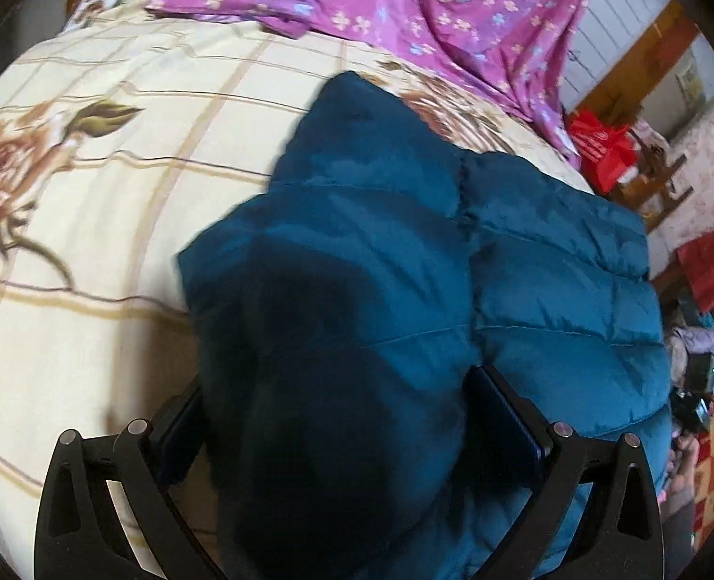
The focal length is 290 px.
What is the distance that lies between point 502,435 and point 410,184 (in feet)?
0.37

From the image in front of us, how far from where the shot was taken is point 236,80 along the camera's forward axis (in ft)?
0.66

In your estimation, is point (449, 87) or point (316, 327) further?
point (449, 87)

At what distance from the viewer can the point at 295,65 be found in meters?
0.25

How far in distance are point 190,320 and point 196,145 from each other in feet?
0.40

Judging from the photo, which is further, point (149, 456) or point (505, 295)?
point (505, 295)

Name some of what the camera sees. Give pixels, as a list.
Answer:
- purple flowered cloth [401, 22]

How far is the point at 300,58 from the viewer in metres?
0.26

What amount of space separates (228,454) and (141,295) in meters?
0.08

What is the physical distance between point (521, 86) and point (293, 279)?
1011 millimetres

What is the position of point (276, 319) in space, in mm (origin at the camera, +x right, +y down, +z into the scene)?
(-25, 9, 88)

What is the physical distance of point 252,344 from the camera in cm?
8.9

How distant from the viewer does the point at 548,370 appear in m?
0.10

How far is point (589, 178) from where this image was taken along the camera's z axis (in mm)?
862

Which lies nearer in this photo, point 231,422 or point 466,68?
point 231,422

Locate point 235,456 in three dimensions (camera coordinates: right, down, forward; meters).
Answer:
(-0.039, 0.055, 0.078)

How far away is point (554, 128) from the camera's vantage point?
694 mm

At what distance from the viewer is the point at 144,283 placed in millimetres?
109
